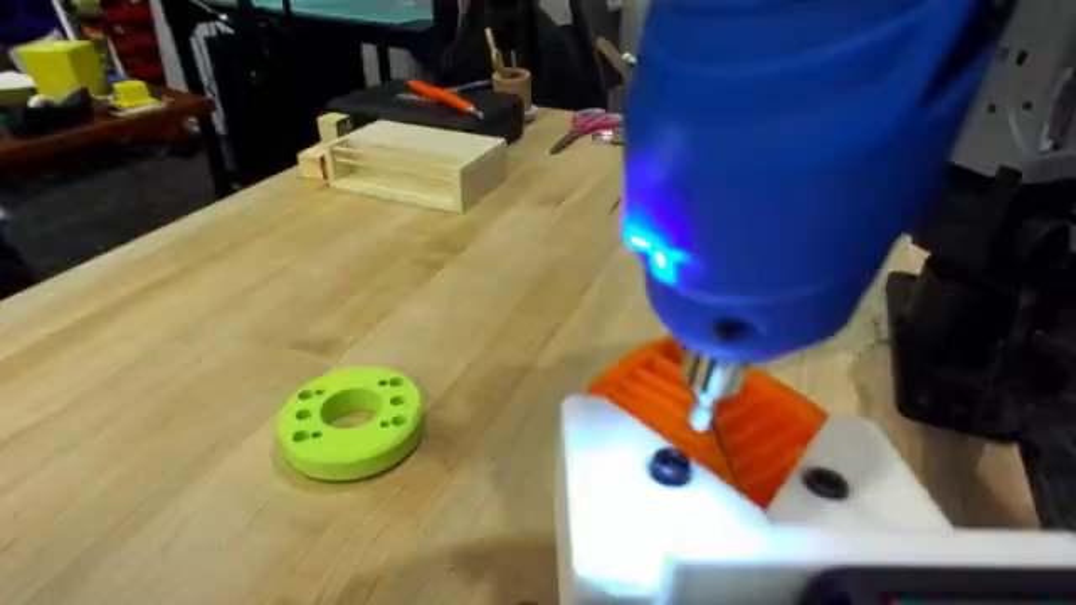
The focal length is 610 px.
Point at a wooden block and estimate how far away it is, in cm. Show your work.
Location: (424, 167)
Opposite edges: (329, 152), (503, 178)
Size in the image = √((503 - 329)² + (178 - 152)²) = 176 px
Real size ≈ 21.1 cm
Distance from the camera = focal length · real size / size in the image = 610 · 21.1 / 176 = 73.1 cm
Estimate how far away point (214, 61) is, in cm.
220.9
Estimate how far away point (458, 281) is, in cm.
55.7
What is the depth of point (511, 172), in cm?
78.5
